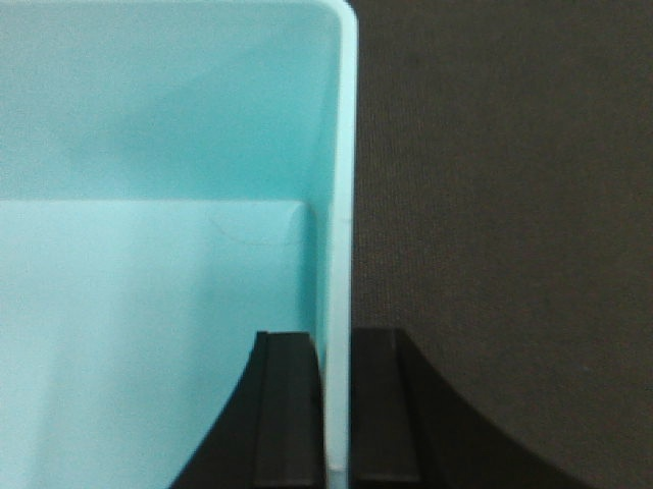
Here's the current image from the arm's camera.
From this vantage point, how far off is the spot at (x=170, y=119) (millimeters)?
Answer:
184
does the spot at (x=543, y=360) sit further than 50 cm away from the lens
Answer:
no
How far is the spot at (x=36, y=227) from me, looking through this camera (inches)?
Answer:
9
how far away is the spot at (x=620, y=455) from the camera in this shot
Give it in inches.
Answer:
10
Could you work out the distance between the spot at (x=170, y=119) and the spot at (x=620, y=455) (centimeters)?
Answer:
26
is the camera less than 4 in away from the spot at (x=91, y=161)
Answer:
no
